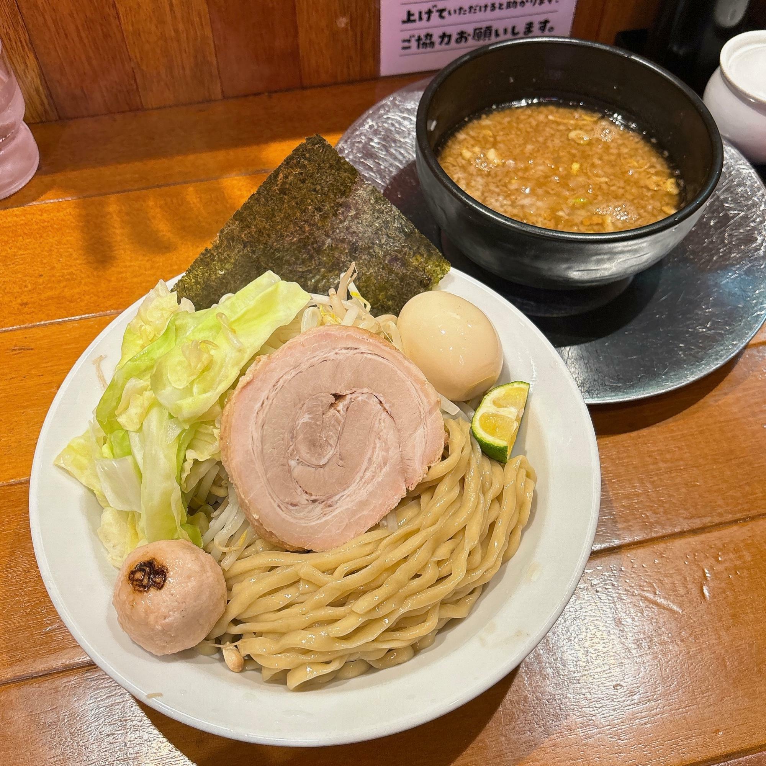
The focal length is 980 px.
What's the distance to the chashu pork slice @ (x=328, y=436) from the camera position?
From the viewpoint of this photo, the chashu pork slice @ (x=328, y=436) is 0.430 m away.
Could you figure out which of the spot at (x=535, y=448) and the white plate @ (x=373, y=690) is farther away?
From the camera's viewpoint, the farther of the spot at (x=535, y=448) and the white plate @ (x=373, y=690) is the spot at (x=535, y=448).
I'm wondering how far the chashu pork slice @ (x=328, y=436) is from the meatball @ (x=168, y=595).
Going straight from the meatball @ (x=168, y=595) to the chashu pork slice @ (x=328, y=436) covers 0.099 m.
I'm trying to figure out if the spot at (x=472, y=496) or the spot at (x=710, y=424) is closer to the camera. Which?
In this photo, of the spot at (x=472, y=496) and the spot at (x=710, y=424), the one closer to the camera is the spot at (x=472, y=496).
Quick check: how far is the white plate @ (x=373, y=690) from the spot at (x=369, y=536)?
The real-world distance between the white plate @ (x=373, y=690) and the spot at (x=369, y=536) is approximately 0.066 m.
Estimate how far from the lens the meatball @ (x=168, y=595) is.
The depth of the meatball @ (x=168, y=595) is 0.375 m.
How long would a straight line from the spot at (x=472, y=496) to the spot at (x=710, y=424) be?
Straight-line distance, the spot at (x=472, y=496) to the spot at (x=710, y=424): 0.166 m.
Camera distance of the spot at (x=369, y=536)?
Seen from the camera, the spot at (x=369, y=536) lies at a depth of 0.420 m.
